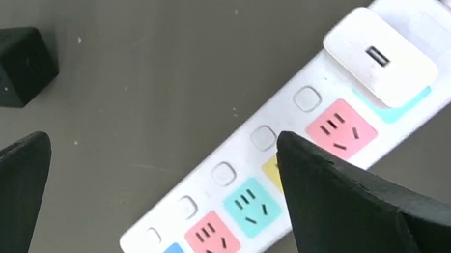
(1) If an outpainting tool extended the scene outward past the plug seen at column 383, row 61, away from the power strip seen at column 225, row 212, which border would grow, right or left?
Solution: right
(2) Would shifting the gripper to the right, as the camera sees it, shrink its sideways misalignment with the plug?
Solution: yes
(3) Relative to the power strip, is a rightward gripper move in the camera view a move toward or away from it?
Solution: toward
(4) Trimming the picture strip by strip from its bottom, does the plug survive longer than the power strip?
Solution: yes
